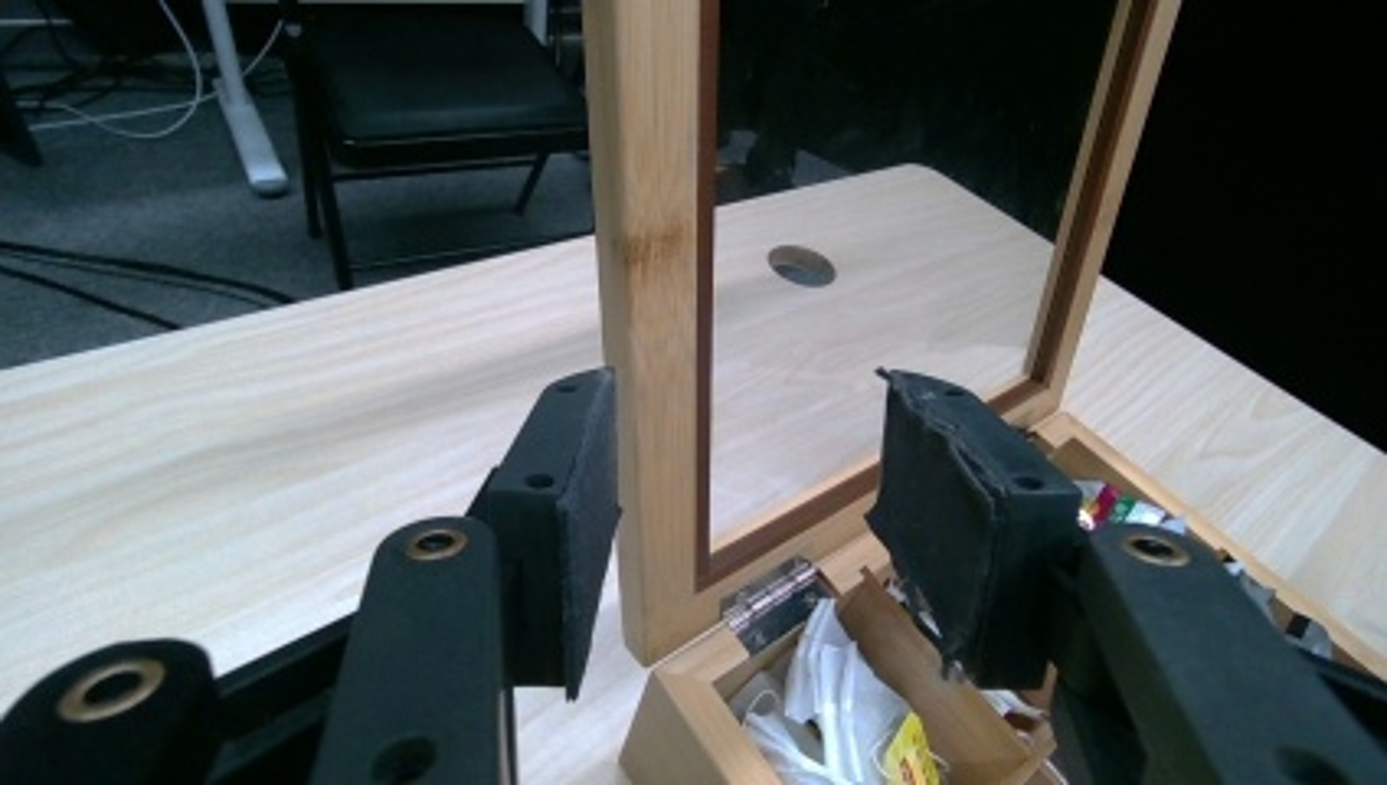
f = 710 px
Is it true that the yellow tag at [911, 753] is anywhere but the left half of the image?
yes
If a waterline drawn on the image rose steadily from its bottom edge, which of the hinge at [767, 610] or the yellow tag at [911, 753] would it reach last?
the hinge
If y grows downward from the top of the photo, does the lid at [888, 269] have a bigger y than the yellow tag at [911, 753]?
no
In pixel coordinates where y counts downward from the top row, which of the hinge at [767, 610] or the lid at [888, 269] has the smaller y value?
the lid
